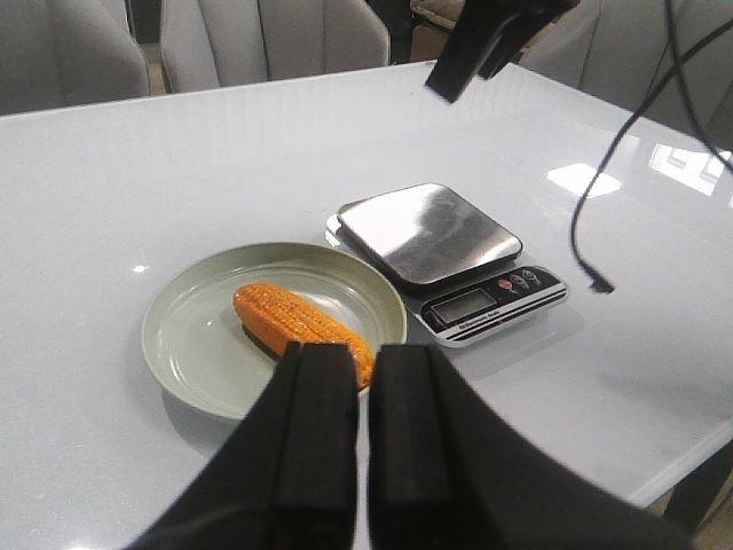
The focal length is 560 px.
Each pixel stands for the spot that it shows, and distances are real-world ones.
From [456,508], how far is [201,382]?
1.154 ft

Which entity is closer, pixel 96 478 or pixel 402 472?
pixel 402 472

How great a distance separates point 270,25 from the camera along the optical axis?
1209 mm

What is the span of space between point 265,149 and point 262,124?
0.085 metres

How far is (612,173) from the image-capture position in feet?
2.435

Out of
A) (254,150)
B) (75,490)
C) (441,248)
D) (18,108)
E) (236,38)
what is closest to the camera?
(75,490)

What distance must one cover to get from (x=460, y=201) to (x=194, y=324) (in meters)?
0.290

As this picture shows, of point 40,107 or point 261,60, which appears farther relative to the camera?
point 261,60

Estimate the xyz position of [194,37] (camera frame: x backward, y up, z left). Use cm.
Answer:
(-108.7, 40.8, 33.3)

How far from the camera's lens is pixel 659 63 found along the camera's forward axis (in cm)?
107.3

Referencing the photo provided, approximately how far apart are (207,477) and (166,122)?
78.4 cm

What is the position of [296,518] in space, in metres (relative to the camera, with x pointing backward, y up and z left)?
(-0.070, -0.033, 0.009)

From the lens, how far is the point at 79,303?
0.471m

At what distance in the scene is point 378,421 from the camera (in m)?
0.093

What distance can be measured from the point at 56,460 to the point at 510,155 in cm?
62.8

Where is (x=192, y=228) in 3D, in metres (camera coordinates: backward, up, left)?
(-0.573, 0.021, 0.178)

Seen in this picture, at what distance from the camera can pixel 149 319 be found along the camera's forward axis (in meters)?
0.420

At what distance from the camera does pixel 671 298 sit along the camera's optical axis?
1.747 ft

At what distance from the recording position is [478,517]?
6.7 centimetres

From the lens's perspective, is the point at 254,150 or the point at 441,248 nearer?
the point at 441,248

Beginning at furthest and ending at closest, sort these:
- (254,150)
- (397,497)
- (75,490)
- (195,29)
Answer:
1. (195,29)
2. (254,150)
3. (75,490)
4. (397,497)

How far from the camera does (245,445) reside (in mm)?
80

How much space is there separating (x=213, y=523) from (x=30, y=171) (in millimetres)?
699
